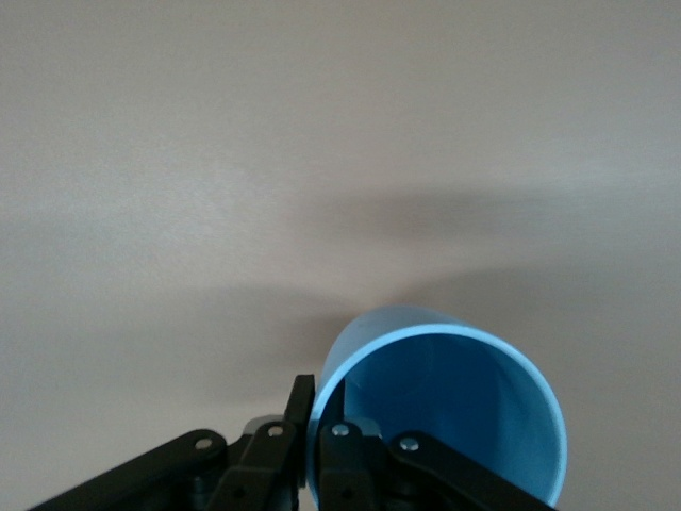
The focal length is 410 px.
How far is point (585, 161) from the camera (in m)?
0.247
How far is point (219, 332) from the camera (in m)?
0.250
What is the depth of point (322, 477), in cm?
9.3
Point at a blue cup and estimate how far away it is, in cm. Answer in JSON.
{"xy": [419, 369], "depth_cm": 23.5}
